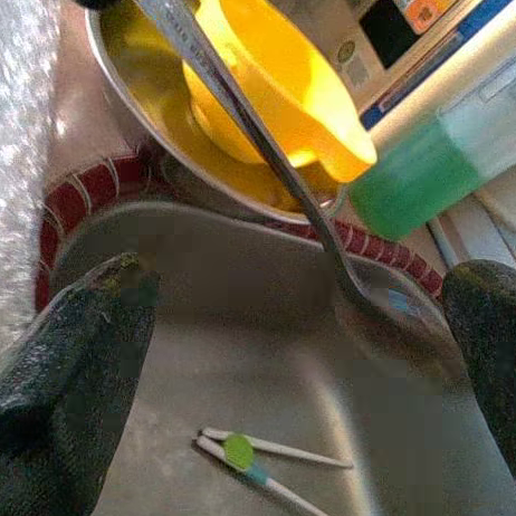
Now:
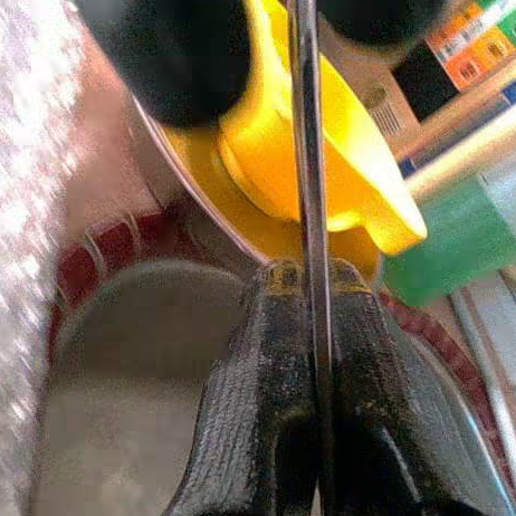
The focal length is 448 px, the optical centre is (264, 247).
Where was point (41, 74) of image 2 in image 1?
[23, 47]
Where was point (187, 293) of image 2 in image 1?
[170, 230]
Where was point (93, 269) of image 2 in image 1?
[81, 203]
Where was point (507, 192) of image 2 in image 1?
[461, 123]
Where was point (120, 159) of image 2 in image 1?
[99, 116]
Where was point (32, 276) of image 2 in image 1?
[25, 192]
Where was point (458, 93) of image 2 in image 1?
[417, 37]
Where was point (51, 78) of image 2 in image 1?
[32, 50]
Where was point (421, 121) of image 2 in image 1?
[387, 67]
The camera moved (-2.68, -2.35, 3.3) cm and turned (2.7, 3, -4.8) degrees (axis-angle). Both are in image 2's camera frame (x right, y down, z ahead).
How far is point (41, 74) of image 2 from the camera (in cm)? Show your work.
Same point in image 1: (23, 47)
Lens distortion: small
Without the rotation = (23, 47) rotated by (-2.7, -3, 4.8) degrees = (14, 46)
Shift in y = 46 - 74 = -28 px
Pixels from centre = 46 - 247 = -201 px
Depth = (focal length · move down - pixels from centre · move ahead) / shift = (448 · (-2.35) - (-201) · 3.3) / (-28) = (-1052.8 - (-663.3)) / (-28) = -389.5 / (-28) = 13.9 cm
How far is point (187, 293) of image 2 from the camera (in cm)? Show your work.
Same point in image 1: (170, 230)
Lens distortion: small
Without the rotation = (170, 230) rotated by (-2.7, -3, 4.8) degrees = (146, 242)
Shift in y = 242 - 293 = -51 px
Pixels from centre = 242 - 247 = -5 px
Depth = (focal length · move down - pixels from centre · move ahead) / shift = (448 · (-2.35) - (-5) · 3.3) / (-51) = (-1052.8 - (-16.5)) / (-51) = -1036.3 / (-51) = 20.3 cm
